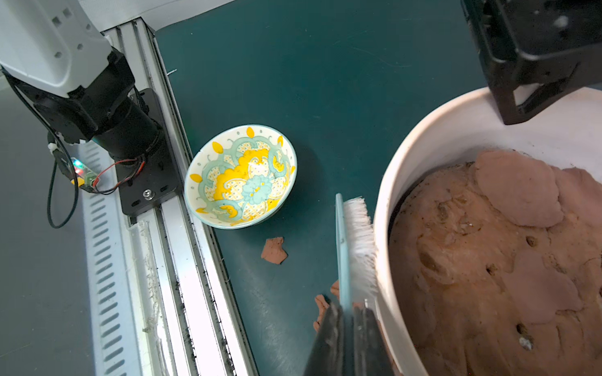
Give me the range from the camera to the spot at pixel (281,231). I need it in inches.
Around 13.5 in.
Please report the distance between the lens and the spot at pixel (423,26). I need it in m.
Around 0.459 m.
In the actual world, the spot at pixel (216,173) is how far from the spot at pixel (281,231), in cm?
Around 10.9 cm.
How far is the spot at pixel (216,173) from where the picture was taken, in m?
Around 0.367 m.
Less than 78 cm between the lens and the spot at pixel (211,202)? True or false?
True.
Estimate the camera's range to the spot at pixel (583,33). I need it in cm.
Around 9.1 cm.
